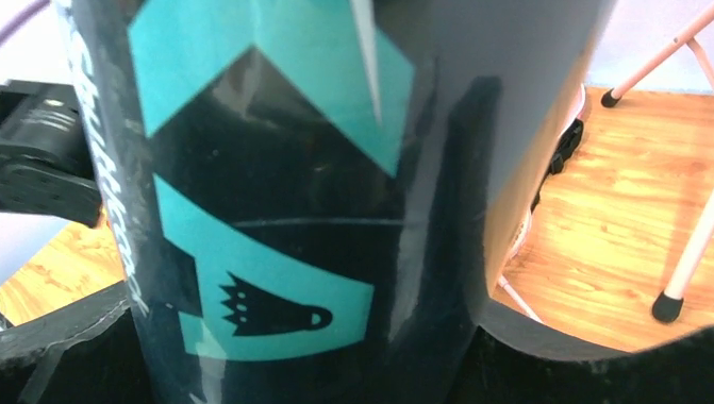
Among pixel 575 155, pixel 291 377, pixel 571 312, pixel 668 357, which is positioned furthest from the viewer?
pixel 575 155

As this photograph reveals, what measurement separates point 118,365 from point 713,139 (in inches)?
27.05

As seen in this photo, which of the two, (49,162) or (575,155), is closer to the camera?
(49,162)

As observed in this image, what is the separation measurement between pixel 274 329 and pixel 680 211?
582 mm

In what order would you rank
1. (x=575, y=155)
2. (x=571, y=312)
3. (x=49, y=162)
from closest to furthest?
(x=49, y=162), (x=571, y=312), (x=575, y=155)

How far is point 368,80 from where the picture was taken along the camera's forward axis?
47mm

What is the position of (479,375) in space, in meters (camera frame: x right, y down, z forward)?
(0.020, 0.029, 0.077)

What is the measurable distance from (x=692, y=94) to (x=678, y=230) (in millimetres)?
240

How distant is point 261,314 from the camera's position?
6.1 centimetres

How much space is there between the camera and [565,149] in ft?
1.972

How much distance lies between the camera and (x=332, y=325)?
6.2 cm

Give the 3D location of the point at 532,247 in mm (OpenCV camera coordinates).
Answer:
(196, 51, 531)

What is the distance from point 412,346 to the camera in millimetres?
70

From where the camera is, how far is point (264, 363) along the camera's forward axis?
2.57 inches

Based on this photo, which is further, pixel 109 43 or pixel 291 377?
pixel 291 377

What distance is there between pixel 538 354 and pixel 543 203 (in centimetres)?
54.0

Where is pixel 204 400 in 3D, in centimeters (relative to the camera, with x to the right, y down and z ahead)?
(-2.5, 3.3, 7.3)

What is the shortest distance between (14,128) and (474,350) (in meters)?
0.276

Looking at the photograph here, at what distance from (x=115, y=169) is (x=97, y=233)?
2.642 ft

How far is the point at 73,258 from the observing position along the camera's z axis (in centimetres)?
71.4

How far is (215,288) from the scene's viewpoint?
0.196 feet

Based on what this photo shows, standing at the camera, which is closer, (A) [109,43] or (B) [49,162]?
(A) [109,43]

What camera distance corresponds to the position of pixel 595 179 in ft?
1.887
